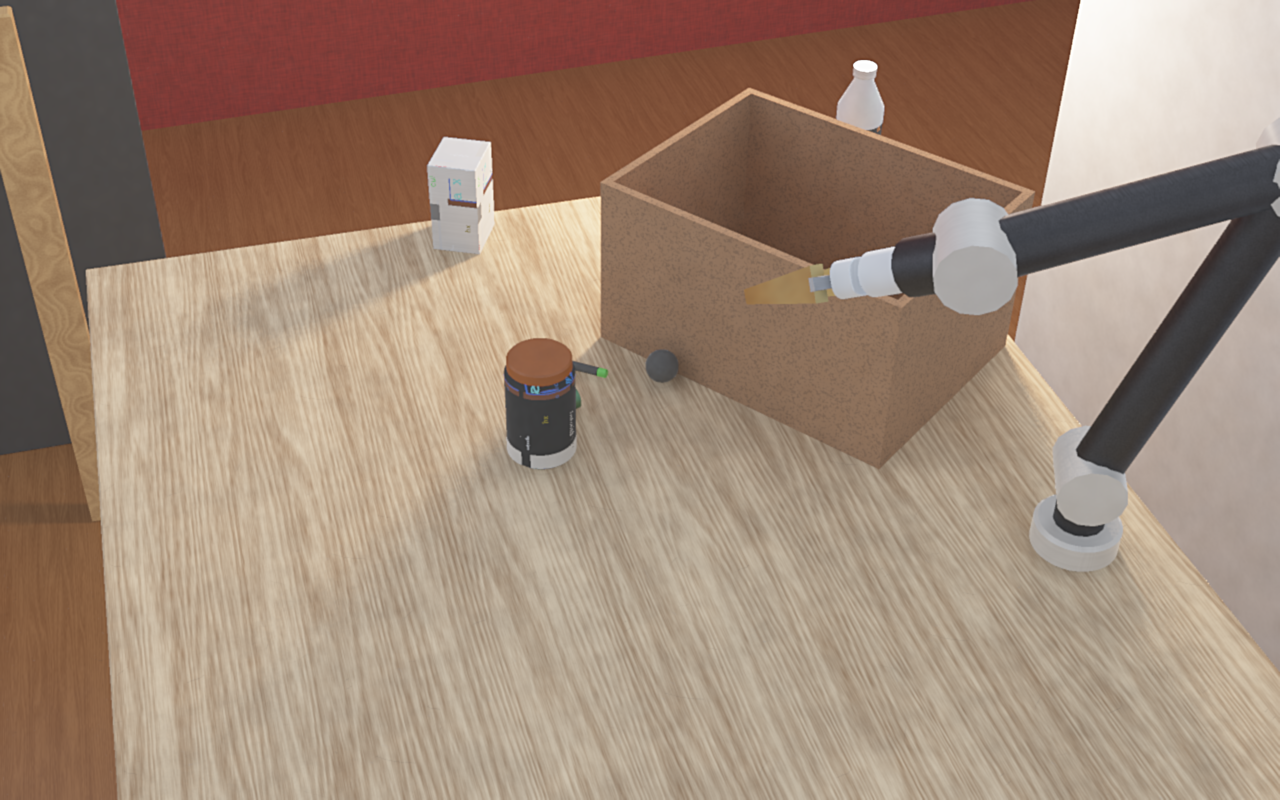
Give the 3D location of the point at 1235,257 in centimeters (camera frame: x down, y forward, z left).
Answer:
(-12.8, 146.8, -53.7)

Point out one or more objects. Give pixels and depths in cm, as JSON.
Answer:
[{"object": "box", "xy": [461, 195], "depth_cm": 209.8}]

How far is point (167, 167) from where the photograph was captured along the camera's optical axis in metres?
4.093

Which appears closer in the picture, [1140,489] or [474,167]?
[474,167]

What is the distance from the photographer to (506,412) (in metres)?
1.787

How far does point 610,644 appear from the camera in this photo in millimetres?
1606

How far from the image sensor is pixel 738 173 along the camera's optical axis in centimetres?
210.5

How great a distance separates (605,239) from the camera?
191.6 cm

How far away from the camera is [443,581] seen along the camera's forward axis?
167.1 cm

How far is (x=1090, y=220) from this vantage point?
1.385 metres

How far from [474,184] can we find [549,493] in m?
0.498

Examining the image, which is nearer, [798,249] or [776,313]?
[776,313]

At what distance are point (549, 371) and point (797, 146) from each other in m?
0.516

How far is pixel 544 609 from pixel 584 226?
0.722 m

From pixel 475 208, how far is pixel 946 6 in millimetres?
3113

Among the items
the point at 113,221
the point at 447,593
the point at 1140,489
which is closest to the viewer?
the point at 447,593

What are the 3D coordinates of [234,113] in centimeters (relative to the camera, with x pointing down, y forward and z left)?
(-75.6, 429.5, 107.0)

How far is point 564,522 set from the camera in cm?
174.4
